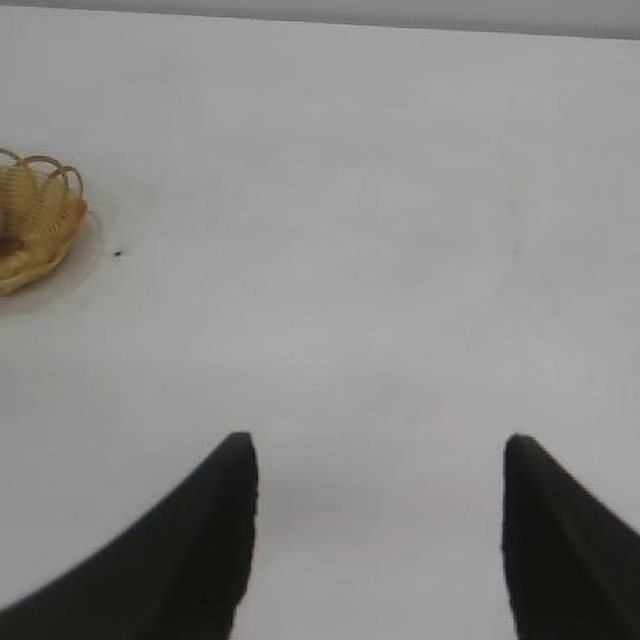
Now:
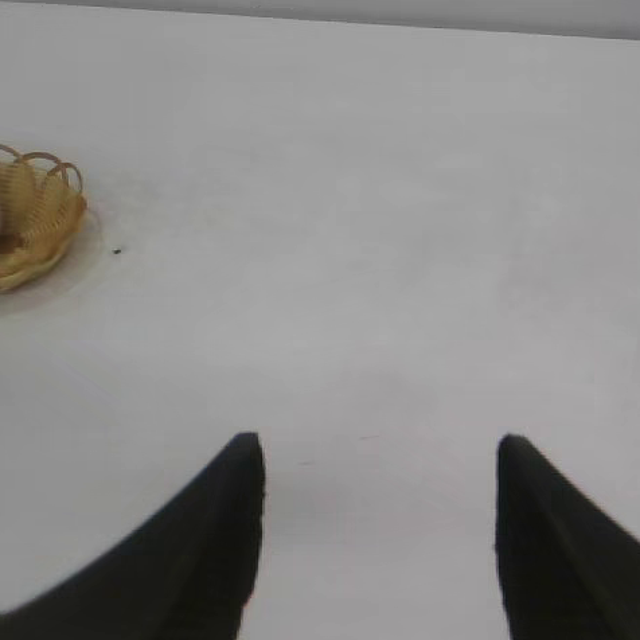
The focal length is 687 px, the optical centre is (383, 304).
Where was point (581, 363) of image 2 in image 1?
[581, 363]
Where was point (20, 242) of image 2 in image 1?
[21, 245]
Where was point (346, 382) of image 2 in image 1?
[346, 383]
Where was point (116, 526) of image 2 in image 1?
[118, 527]
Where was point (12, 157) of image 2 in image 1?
[13, 161]
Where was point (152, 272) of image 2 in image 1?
[153, 274]
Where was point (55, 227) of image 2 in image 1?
[56, 230]
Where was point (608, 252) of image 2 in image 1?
[607, 252]
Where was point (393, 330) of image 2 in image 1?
[393, 330]
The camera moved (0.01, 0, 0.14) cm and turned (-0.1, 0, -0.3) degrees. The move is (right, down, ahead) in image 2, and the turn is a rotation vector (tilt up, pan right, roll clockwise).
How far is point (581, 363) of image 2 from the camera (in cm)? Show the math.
Same point in image 1: (581, 363)
Lens distortion: small
With the camera's turn undone = (581, 363) rotated by (0.1, 0, 0.3) degrees = (581, 363)
Disparity in x = 581 - 581 = 0 px, too small to triangulate
Estimated depth ≈ 42.2 cm
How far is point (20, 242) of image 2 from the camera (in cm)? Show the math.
Same point in image 1: (21, 245)
Lens distortion: small
With the camera's turn undone = (21, 245) rotated by (0.1, 0, 0.3) degrees = (21, 242)
Disparity in x = 21 - 20 = 1 px, too small to triangulate
Estimated depth ≈ 44.8 cm
